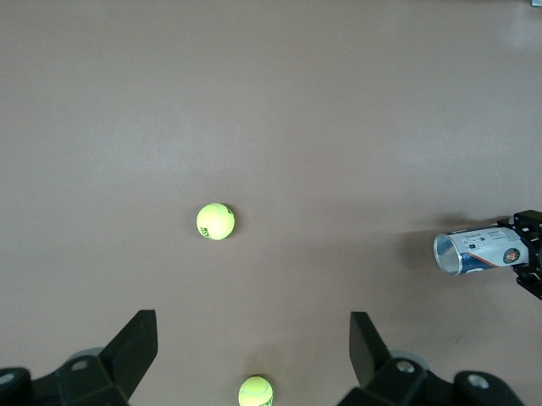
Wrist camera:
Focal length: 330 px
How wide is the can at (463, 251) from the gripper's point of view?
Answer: ~2.7 in
